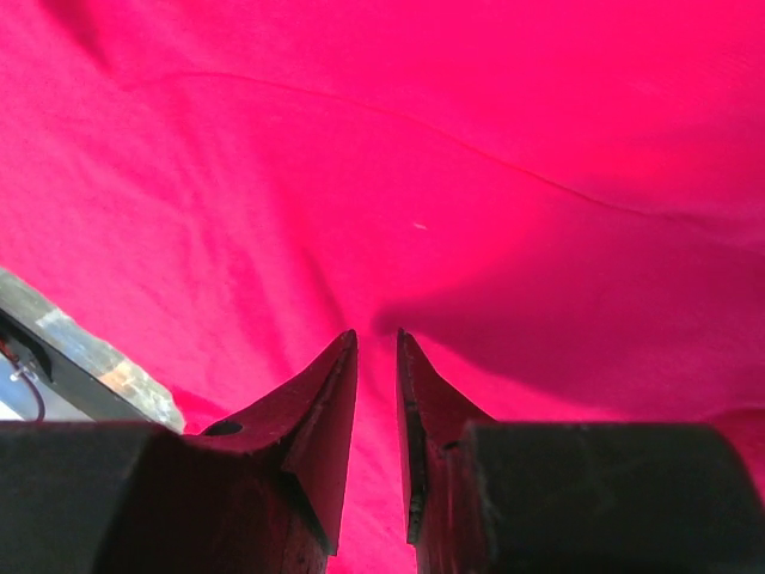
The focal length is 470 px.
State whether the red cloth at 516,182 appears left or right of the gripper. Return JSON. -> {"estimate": "right"}
